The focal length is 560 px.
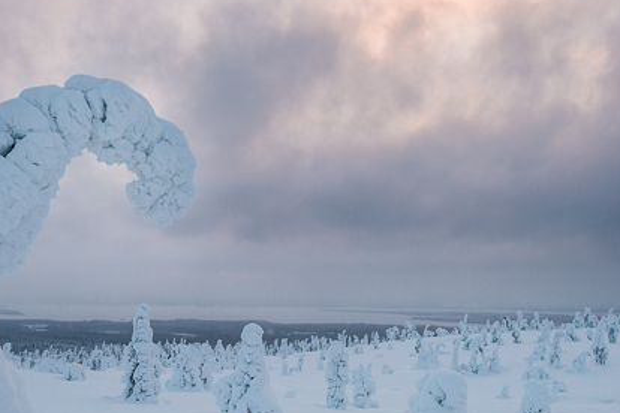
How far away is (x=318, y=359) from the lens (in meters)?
77.4

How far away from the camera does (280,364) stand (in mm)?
70688

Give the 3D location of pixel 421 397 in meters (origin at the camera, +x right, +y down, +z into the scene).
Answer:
(4.00, 6.86, 19.41)

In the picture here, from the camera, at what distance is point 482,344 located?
6434 centimetres

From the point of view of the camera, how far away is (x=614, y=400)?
34.0 m

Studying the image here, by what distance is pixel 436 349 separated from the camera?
69.6 m

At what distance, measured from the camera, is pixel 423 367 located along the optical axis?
57.0 m

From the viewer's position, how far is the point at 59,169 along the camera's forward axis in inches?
250

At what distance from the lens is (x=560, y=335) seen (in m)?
66.7

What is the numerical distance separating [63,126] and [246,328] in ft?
58.5

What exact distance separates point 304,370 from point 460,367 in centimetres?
2145

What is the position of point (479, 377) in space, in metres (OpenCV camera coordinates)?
(15.32, 15.53, 48.80)

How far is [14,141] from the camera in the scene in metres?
6.19

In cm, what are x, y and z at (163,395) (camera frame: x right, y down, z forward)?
(-1013, 1334, 3865)
